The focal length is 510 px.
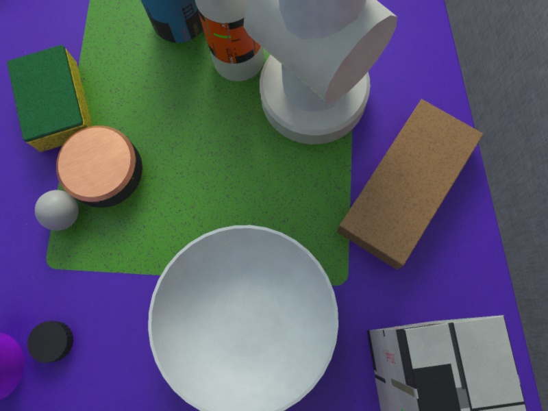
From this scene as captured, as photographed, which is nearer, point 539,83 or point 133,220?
point 133,220

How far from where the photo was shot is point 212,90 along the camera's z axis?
1.946ft

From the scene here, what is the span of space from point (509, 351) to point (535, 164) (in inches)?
26.53

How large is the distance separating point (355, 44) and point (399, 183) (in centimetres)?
17.1

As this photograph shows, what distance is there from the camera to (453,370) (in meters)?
0.338

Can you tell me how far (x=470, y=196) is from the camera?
1.812ft

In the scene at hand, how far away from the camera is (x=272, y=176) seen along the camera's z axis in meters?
0.565

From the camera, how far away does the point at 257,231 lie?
20.00 inches

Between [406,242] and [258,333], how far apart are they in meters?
0.175

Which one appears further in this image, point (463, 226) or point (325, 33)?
point (463, 226)

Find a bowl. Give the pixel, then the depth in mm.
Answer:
(243, 320), 525 mm

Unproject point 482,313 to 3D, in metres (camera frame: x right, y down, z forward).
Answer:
(0.212, 0.110, 0.523)

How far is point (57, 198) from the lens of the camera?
20.74 inches

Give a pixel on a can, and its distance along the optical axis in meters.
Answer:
[99,166], 0.538 meters

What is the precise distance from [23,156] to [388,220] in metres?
0.410

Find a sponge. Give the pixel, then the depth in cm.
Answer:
(48,97), 55.7 cm

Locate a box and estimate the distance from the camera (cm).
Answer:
[409,184], 52.1 cm

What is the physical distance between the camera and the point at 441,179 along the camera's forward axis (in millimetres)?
521

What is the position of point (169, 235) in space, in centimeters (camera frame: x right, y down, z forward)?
(-11.3, 3.3, 55.4)

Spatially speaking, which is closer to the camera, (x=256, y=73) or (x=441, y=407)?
(x=441, y=407)

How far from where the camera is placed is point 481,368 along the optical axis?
1.108 ft
